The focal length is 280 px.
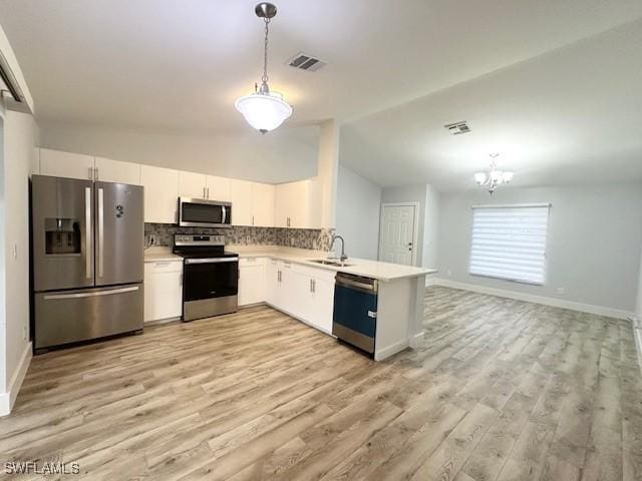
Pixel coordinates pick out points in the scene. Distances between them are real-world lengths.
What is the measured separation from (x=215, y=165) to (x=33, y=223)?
2469 mm

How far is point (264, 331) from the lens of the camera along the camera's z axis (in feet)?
11.7

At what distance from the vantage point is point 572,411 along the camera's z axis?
2215 mm

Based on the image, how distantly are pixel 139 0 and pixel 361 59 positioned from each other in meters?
1.56

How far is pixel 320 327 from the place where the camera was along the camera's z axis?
3605 mm

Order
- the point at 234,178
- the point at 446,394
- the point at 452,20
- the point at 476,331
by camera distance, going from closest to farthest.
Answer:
1. the point at 452,20
2. the point at 446,394
3. the point at 476,331
4. the point at 234,178

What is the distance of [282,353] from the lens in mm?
2992

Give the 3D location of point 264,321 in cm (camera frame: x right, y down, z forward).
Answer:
(-79, 112, 393)

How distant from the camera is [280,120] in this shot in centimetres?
200

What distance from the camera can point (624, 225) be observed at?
482 cm

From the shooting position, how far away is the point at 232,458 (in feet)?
5.36

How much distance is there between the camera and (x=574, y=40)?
222cm

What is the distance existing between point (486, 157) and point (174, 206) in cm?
501

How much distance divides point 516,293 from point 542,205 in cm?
184

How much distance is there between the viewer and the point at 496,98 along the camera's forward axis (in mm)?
3285

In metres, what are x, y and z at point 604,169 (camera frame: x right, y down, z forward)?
(4.57, -1.14, 4.56)

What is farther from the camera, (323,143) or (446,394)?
(323,143)

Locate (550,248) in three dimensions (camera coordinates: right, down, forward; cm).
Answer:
(447, 15, 551)

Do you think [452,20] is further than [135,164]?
No

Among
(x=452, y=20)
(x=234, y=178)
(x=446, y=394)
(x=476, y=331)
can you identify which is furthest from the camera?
(x=234, y=178)

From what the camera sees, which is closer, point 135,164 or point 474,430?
point 474,430

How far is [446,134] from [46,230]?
501 cm

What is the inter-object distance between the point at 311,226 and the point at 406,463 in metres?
3.17
